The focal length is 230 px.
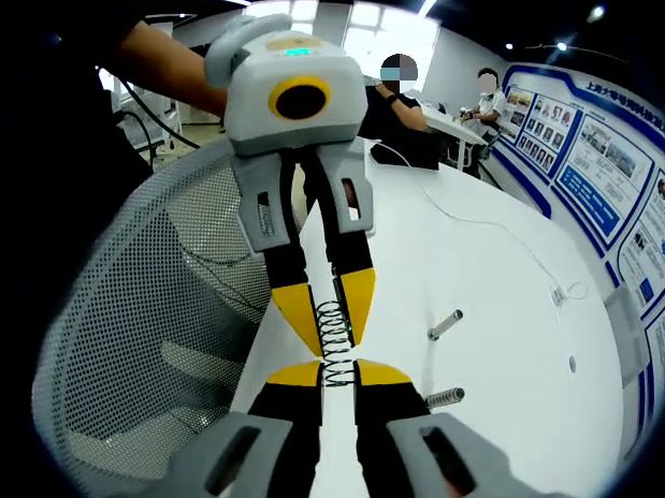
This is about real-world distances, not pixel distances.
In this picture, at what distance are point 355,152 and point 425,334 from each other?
22.8 cm

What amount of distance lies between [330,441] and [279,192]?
0.704ft

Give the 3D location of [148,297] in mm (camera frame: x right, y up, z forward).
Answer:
(-167, -42, 151)

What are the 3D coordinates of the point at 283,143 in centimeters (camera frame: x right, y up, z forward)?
(-2.8, 6.0, 11.6)

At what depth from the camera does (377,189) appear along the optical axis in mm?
466

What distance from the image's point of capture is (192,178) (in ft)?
0.61

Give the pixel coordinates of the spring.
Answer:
(333, 341)

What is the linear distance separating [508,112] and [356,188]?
14.806 ft

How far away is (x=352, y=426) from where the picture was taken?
6.60 inches

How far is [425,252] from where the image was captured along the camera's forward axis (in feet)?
1.16

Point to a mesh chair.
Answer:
(154, 312)

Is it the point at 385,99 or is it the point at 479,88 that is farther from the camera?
the point at 479,88

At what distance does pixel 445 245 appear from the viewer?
0.38 metres

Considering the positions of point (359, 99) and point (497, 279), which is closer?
point (359, 99)

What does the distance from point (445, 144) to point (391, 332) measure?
1.846 feet

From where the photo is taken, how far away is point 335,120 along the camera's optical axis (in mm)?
105

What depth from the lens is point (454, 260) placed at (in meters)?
0.35

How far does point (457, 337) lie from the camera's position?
0.25m

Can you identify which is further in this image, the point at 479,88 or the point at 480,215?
the point at 479,88
